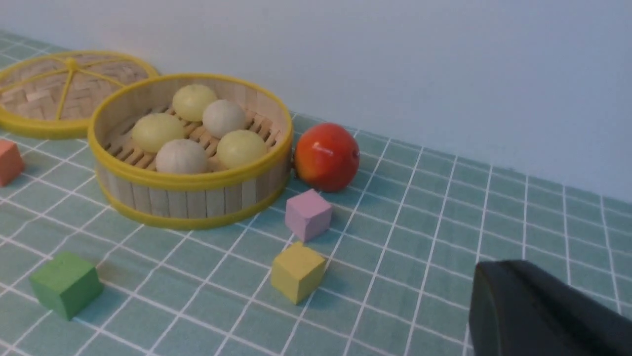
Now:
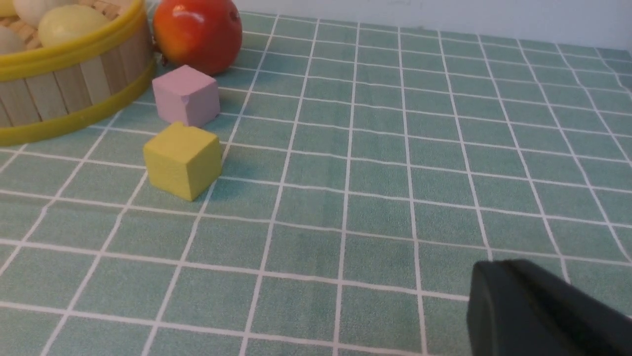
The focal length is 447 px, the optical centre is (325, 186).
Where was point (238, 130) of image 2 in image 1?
[339, 247]
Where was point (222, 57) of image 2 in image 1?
[339, 182]
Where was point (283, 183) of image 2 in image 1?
[365, 303]
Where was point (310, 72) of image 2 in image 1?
[405, 200]
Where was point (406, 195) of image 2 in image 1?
[461, 338]
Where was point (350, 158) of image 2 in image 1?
[422, 292]
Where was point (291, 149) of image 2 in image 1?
[376, 273]
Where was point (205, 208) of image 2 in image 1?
[304, 313]
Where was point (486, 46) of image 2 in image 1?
[568, 200]
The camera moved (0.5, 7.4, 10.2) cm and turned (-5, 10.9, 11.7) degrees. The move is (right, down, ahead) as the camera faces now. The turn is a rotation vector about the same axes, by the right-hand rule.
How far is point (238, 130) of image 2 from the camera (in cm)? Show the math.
Match in image 1: (339, 247)
Lens distortion: small
Without the rotation = (339, 247) rotated by (5, -10.9, -11.7) degrees = (262, 213)
Parallax in y = 213 - 130 = 83 px
Pixels from centre = 213 - 186 = 27 px
Depth = (focal length · move down - pixels from centre · move ahead) / parallax = (447 · 7.4 - 27 · 10.2) / 83 = (3307.8 - 275.4) / 83 = 3032.4 / 83 = 36.5 cm
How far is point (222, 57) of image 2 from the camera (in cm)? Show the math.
Match in image 1: (339, 182)
Lens distortion: small
Without the rotation = (339, 182) rotated by (5, -10.9, -11.7) degrees = (249, 149)
Parallax in y = 149 - 57 = 92 px
Pixels from centre = 149 - 186 = -37 px
Depth = (focal length · move down - pixels from centre · move ahead) / parallax = (447 · 7.4 - (-37) · 10.2) / 92 = (3307.8 - (-377.4)) / 92 = 3685.2 / 92 = 40.1 cm
